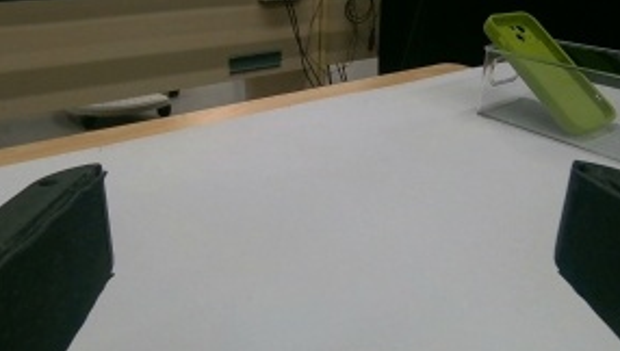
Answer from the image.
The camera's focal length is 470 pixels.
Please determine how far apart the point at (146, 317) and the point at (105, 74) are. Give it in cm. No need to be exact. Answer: Somewhere around 132 centimetres.
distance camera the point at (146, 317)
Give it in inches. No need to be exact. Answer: That's 9 inches.
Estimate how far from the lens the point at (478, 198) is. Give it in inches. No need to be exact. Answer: Somewhere near 14 inches.
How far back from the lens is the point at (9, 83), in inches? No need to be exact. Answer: Looks like 49 inches.
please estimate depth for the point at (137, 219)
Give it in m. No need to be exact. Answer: Estimated at 0.32 metres.
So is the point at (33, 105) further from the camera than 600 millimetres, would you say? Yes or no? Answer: Yes.
